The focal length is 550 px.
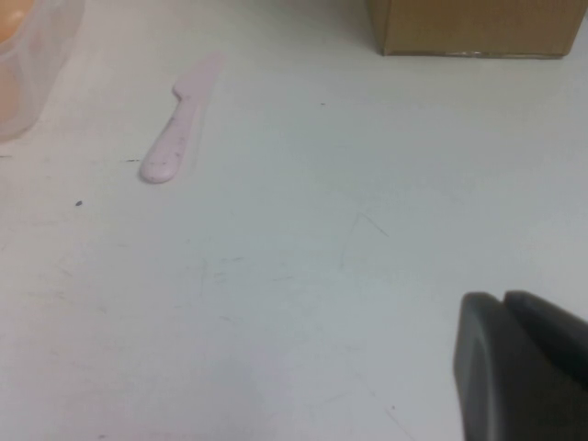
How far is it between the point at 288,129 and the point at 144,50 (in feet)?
0.514

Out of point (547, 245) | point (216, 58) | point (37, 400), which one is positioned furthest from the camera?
point (216, 58)

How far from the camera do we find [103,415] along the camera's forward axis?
8.80 inches

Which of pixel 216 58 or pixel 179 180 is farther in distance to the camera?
pixel 216 58

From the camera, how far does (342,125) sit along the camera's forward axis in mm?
371

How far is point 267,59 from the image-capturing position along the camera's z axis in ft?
1.430

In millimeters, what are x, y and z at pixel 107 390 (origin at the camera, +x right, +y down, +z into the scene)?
(-74, 68, 231)

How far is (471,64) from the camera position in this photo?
1.404 feet

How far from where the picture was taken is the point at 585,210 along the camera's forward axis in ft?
1.022

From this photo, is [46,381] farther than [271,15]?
No

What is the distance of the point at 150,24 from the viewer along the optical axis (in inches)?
18.73

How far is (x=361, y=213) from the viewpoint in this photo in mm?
309

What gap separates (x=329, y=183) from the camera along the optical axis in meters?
0.328

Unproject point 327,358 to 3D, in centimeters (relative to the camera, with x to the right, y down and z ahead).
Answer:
(1.8, 5.8, 24.2)

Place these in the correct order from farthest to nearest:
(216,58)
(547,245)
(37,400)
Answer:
1. (216,58)
2. (547,245)
3. (37,400)

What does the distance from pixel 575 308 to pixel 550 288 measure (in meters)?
0.015

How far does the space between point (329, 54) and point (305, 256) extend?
0.219 meters

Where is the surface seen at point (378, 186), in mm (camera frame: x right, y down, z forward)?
(54, -23, 326)

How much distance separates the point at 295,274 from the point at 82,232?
0.117 metres

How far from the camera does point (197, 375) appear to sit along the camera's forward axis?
236 millimetres

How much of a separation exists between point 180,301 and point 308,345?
65 mm

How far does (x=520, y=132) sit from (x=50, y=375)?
309 millimetres

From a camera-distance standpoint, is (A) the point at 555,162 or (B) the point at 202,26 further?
(B) the point at 202,26
